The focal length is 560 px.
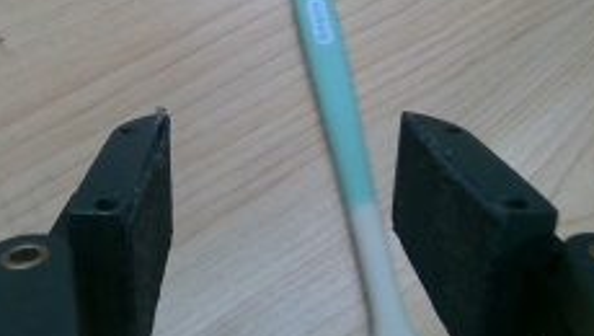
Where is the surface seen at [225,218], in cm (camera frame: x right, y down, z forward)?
(-2.2, 1.5, 17.3)

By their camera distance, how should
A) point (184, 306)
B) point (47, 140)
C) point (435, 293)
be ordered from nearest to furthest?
1. point (435, 293)
2. point (184, 306)
3. point (47, 140)

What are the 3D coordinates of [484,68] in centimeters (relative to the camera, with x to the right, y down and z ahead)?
(6.6, -3.6, 20.9)

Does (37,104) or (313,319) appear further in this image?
(37,104)

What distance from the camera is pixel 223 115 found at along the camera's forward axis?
19.2cm

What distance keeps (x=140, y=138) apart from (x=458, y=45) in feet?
0.506

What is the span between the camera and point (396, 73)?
0.206 meters

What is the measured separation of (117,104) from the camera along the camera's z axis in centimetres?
19.2

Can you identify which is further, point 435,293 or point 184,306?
point 184,306

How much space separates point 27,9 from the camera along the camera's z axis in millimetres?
214

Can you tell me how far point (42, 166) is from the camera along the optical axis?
17.8 centimetres

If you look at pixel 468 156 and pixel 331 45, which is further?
pixel 331 45

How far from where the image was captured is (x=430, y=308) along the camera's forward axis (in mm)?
163

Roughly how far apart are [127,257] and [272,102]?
12.9 cm

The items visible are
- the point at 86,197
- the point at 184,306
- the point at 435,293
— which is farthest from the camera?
the point at 184,306

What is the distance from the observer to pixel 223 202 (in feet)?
0.575

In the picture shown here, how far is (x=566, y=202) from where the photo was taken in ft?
0.600

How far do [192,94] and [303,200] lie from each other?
56 millimetres

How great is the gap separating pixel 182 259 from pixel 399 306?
0.062m

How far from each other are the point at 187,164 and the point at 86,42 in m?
0.070

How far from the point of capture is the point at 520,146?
19.3 centimetres

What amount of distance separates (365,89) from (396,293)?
74mm

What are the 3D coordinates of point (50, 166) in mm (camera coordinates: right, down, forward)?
(-82, 0, 178)
